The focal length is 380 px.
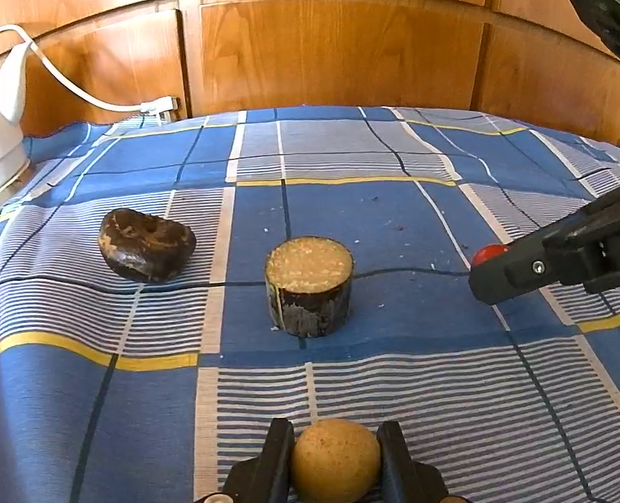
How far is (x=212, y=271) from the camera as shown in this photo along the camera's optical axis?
0.19m

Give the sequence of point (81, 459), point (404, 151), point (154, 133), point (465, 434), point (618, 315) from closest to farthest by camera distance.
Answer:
point (81, 459) < point (465, 434) < point (618, 315) < point (404, 151) < point (154, 133)

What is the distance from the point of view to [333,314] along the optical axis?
0.15 m

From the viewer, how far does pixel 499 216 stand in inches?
9.63

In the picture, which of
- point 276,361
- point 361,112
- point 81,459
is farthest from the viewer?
point 361,112

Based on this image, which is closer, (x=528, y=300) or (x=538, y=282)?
(x=538, y=282)

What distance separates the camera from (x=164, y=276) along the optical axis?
0.549 feet

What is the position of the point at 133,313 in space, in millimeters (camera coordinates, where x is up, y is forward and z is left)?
(-25, 163, 82)

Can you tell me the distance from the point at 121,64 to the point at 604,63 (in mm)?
721

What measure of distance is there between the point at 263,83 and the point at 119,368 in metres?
0.41

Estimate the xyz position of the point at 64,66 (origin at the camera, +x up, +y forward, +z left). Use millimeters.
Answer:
(259, 379, 312)

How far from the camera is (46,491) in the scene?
77 millimetres

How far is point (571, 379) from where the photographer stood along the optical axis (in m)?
0.13

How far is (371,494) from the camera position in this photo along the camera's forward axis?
3.76 inches

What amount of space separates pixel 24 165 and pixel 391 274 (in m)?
0.39

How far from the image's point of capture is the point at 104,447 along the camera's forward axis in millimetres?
101

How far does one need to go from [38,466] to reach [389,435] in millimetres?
112

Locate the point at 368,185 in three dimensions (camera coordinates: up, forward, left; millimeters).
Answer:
(48, 269, -41)

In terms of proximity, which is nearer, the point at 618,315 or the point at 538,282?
the point at 538,282

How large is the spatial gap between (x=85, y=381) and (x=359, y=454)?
0.10 metres

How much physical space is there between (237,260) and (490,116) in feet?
1.40

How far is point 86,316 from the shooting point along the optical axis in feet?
0.50

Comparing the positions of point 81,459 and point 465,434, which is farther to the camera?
point 465,434
